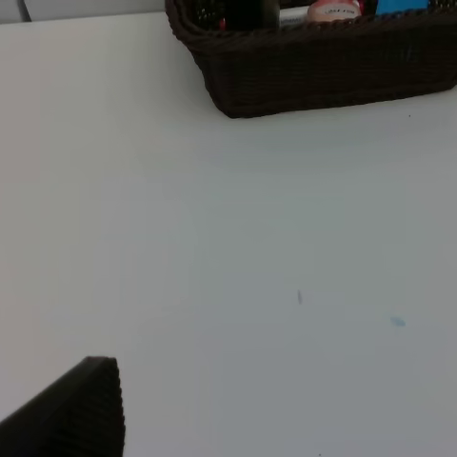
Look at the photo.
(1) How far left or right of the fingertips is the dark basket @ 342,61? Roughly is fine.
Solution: right 0.04m
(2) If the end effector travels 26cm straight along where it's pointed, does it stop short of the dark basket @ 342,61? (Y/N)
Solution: Y
